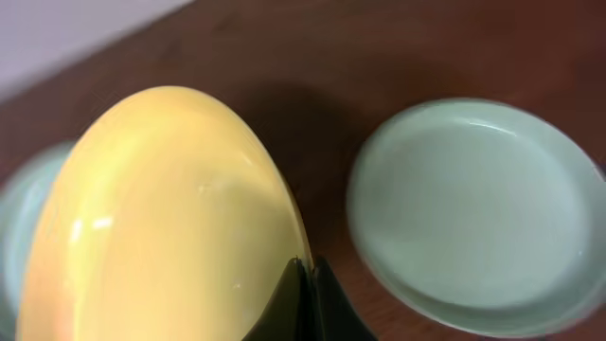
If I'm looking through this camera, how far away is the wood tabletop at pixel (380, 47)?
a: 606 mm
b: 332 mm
b
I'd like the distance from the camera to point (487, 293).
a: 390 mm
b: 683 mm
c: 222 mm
c
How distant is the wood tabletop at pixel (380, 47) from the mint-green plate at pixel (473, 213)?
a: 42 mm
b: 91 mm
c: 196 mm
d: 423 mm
c
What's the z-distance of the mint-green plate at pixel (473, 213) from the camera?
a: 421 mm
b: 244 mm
b
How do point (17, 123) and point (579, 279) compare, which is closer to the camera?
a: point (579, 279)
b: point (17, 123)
a
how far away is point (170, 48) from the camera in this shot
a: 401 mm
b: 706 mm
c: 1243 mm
a
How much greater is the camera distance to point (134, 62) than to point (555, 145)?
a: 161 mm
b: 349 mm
a
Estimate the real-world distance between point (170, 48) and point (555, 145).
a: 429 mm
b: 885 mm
a
